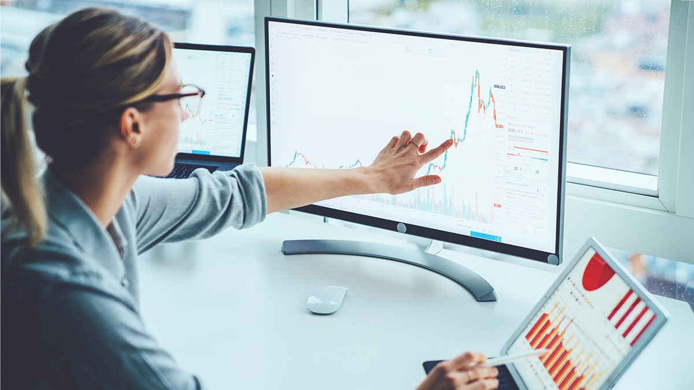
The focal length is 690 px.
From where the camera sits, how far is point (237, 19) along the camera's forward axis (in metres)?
1.95

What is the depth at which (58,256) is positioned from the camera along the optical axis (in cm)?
84

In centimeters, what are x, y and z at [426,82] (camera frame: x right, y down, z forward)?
(15, -21, 130)

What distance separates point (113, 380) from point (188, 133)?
92cm

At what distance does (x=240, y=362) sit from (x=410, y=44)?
2.14 ft

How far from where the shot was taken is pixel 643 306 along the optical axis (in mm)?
888

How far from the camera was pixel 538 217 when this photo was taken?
124 cm

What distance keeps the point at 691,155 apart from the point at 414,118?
54cm

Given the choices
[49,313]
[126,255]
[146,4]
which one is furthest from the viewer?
[146,4]

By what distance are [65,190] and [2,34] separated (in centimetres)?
168

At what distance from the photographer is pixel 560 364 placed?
98 centimetres

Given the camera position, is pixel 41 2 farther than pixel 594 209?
Yes

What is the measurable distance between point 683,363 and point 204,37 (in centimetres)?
153

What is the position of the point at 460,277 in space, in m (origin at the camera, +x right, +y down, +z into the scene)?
(0.23, 0.16, 1.37)

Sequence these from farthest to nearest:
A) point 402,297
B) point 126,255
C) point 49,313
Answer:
1. point 402,297
2. point 126,255
3. point 49,313

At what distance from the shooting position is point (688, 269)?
1.41 metres

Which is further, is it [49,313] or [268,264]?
[268,264]

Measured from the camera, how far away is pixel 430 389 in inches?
36.1

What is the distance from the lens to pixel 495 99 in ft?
4.05

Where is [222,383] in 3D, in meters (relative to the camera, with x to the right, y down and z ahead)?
(-0.19, 0.29, 1.04)

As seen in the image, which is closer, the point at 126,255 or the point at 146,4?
the point at 126,255

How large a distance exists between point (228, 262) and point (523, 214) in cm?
61

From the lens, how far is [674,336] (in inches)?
46.7
